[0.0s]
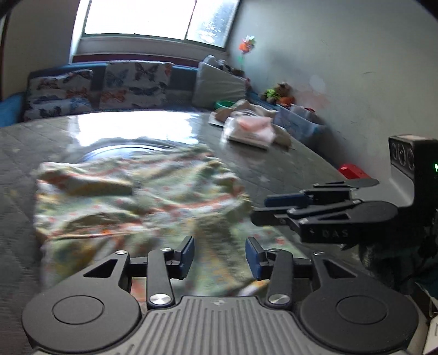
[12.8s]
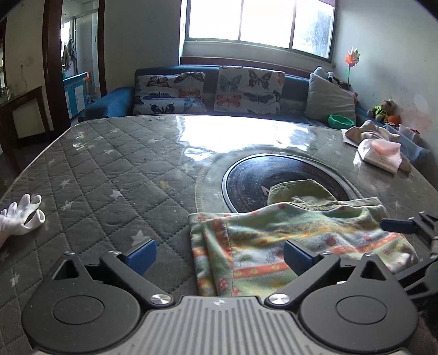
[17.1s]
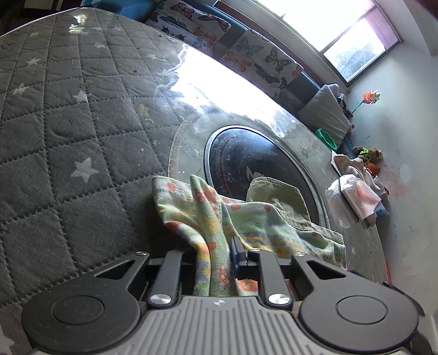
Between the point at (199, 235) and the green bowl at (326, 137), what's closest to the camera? The point at (199, 235).
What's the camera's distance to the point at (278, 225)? 0.21 m.
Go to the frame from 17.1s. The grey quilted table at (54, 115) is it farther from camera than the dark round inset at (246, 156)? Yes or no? No.
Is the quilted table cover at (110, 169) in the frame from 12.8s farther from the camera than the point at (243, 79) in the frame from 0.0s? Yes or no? No.
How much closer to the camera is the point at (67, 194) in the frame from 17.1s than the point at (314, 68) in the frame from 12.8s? 2.12 m.
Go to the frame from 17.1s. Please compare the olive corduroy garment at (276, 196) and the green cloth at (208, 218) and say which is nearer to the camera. The green cloth.
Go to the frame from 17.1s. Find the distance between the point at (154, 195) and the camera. 0.16 m.
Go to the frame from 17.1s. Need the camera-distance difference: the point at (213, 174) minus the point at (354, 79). -1.96 m.
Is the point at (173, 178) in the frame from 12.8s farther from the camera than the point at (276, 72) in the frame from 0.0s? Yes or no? No.
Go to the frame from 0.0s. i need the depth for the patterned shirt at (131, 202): 0.26 m.
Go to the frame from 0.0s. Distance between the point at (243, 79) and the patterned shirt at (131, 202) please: 2.39 m.
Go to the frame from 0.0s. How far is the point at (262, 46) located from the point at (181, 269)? 2.75 m.
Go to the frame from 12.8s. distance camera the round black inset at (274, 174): 0.36 m.
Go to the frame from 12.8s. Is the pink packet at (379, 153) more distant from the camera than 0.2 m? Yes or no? Yes.
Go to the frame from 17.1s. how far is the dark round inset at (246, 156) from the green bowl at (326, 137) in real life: 1.79 m.
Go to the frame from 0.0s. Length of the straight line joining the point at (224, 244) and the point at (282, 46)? 2.45 m.
